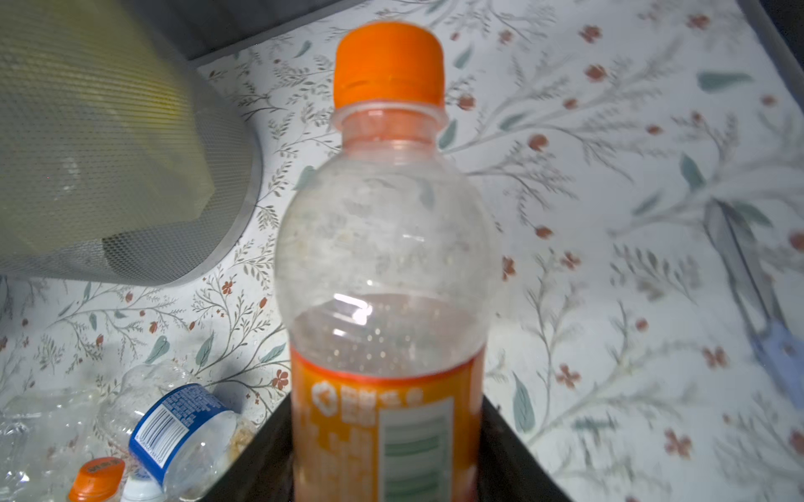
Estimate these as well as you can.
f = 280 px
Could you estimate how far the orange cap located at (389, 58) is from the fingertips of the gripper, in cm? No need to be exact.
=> 10 centimetres
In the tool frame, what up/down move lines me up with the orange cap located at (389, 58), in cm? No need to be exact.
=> up 10 centimetres
